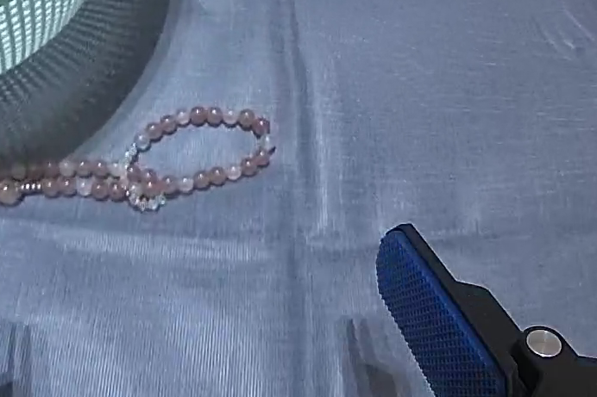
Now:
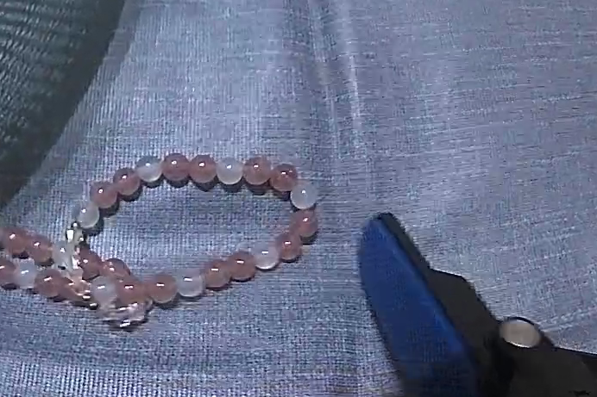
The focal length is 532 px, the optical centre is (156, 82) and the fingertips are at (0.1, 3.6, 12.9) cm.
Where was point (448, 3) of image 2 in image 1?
[382, 26]
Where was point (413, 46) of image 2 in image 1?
[353, 52]
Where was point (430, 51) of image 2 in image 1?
[364, 56]
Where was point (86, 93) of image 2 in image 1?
[142, 74]
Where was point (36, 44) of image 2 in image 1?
[106, 41]
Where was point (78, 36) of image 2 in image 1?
[135, 37]
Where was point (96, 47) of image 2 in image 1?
[147, 45]
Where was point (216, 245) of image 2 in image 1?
[215, 160]
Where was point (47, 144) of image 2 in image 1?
[116, 103]
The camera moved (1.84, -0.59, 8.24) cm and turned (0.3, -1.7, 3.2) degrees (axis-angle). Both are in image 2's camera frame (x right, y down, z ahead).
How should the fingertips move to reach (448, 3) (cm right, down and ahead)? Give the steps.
Match in image 1: (382, 26)
Lens distortion: too large to triangulate
Estimated depth ≈ 14.7 cm
Right of the camera ≈ 9.1 cm
Down from the camera ≈ -2.5 cm
From the fingertips = (right, down, depth) - fingertips = (9.1, -2.5, 14.7) - (0.1, 3.6, 12.9) = (9.0, -6.1, 1.8) cm
Between the fingers? no
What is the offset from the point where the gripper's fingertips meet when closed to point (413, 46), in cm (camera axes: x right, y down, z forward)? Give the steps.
Match in image 1: (353, 52)
Lens distortion: too large to triangulate
Estimated depth ≈ 13.9 cm
Right of the camera ≈ 7.3 cm
Down from the camera ≈ -1.0 cm
From the fingertips = (right, down, depth) - fingertips = (7.3, -1.0, 13.9) - (0.1, 3.6, 12.9) = (7.2, -4.6, 1.0) cm
Between the fingers? no
